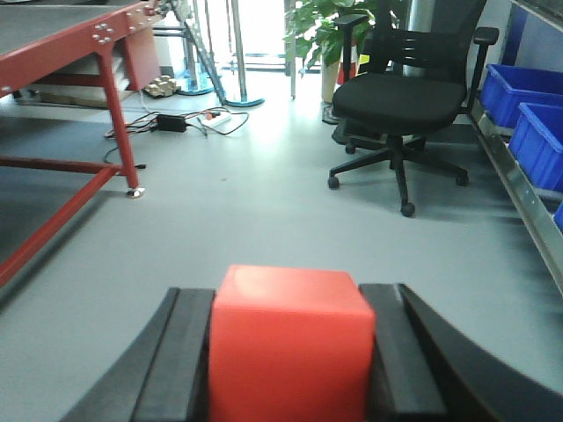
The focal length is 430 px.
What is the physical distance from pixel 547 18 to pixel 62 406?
5.681ft

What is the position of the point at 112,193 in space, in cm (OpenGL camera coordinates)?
(-78.6, 0.6, -205.1)

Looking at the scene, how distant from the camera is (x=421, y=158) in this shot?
199.7cm

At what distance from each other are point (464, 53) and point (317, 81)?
1531 millimetres

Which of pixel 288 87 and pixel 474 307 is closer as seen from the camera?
pixel 474 307

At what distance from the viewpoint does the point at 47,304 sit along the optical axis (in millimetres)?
1472

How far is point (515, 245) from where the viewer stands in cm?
163.6

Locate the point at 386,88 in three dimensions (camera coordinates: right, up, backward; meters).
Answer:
(0.448, 0.450, -1.836)

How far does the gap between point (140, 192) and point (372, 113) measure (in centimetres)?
110.0

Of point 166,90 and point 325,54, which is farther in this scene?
point 166,90

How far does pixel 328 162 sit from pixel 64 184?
50.89 inches

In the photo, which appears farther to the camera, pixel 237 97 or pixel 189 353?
pixel 237 97

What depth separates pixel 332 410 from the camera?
90mm

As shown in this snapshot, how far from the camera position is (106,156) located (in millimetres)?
2354

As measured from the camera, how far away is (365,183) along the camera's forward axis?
2.038 metres

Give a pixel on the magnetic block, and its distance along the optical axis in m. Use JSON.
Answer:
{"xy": [290, 347], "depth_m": 0.086}

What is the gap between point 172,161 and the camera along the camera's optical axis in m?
2.294

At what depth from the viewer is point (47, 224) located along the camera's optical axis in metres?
1.609
